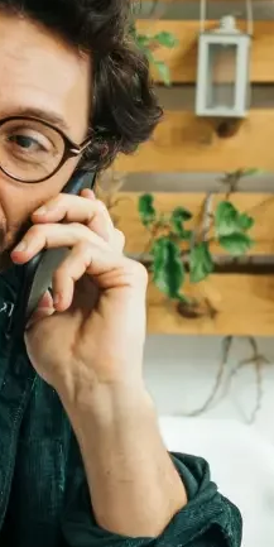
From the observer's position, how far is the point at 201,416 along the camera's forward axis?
293 cm

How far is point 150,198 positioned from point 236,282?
237 mm

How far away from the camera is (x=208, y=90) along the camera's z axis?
9.30 feet

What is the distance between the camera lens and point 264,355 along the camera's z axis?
2.94 meters

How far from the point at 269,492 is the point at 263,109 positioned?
2.59 feet

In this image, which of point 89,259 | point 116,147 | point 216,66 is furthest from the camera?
point 216,66

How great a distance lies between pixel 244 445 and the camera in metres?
2.55

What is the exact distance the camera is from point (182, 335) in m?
2.93

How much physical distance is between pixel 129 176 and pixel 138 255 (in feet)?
0.60

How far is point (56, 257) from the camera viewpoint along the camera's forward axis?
1381 mm

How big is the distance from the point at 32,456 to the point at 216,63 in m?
1.58

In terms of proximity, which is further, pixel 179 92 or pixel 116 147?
pixel 179 92

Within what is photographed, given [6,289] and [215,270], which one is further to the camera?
[215,270]

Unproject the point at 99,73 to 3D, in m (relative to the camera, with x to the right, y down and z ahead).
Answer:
(-0.04, -0.21, 1.52)

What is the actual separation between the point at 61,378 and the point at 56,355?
0.02m

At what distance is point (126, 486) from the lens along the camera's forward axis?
1282mm

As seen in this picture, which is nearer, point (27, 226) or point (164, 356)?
point (27, 226)

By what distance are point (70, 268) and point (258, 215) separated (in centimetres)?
153

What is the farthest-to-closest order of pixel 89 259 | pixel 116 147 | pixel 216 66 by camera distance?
pixel 216 66
pixel 116 147
pixel 89 259

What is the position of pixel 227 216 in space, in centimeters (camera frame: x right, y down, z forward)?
(18, -11, 280)

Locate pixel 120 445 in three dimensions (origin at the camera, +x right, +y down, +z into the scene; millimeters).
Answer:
(-15, 159, 1324)

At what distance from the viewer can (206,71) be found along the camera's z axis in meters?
2.81

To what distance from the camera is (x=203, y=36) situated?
110 inches
